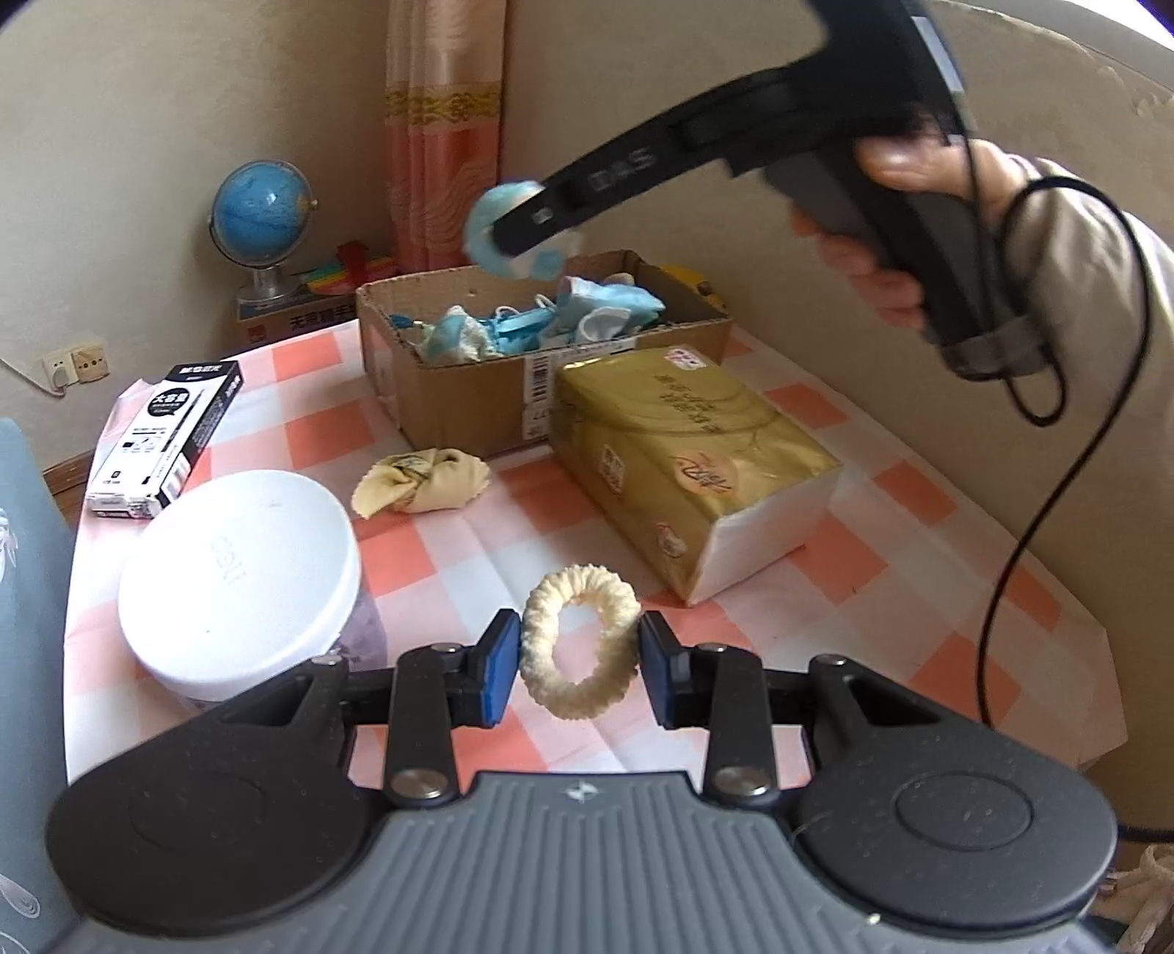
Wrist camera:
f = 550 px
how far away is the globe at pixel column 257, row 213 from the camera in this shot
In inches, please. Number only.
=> 30.0
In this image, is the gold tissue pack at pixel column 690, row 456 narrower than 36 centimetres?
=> Yes
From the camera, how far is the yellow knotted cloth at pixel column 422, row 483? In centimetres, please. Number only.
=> 26.7
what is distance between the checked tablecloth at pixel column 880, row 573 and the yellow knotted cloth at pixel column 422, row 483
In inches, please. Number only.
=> 10.1
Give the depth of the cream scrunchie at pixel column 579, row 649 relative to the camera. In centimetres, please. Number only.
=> 23.1
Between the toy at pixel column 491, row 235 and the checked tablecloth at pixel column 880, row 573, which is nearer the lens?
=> toy
